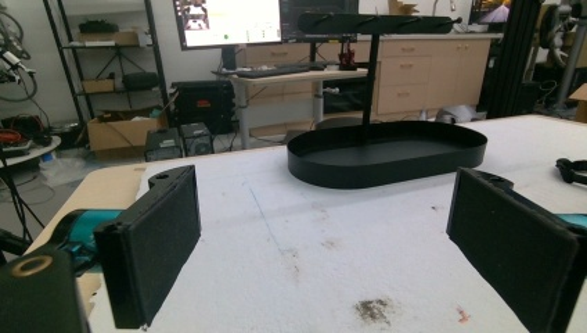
Please compare the strap at x=571, y=171 and point x=302, y=240 and say which is nearer to the camera.
point x=302, y=240
Please compare point x=303, y=189 and point x=266, y=78 and say which is nearer to the camera.
point x=303, y=189
Please compare point x=359, y=22 and point x=553, y=32 and say which is nearer to the camera.
point x=359, y=22
Please compare point x=18, y=196 and point x=385, y=24 and say which is nearer to the camera.
point x=385, y=24
Taking depth into account, what's the distance between the strap at x=571, y=171 and point x=385, y=24? (Unit: inches) Round it. Just the number.
12
How far is point x=266, y=78 from point x=18, y=196? (Unit: inches) Round it. Just the number.
42
Let me check the distance from point x=359, y=22 to point x=302, y=240. (Unit: inches) Round it. Just the number.
12
